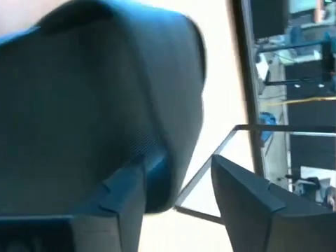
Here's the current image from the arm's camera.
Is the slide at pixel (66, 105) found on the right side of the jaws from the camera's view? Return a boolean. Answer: false
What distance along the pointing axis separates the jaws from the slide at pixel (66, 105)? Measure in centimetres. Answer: around 1.2 centimetres
